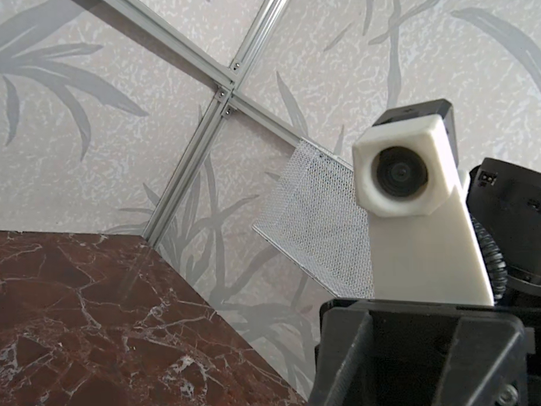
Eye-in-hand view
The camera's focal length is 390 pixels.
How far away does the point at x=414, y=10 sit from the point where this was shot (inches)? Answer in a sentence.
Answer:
That's 29.4 inches.
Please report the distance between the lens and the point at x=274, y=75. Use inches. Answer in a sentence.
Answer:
I'd estimate 33.9 inches.
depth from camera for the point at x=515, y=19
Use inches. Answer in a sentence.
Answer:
Its depth is about 26.4 inches.
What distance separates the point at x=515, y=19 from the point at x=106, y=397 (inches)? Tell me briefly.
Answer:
Approximately 32.2 inches.
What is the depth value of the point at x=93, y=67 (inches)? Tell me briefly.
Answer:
Estimated at 25.3 inches.
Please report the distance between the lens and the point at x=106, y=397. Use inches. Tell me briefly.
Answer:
About 18.1 inches.
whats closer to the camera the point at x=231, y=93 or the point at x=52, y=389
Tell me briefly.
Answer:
Closer: the point at x=52, y=389
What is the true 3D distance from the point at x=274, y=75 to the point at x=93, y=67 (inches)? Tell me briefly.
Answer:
14.5 inches
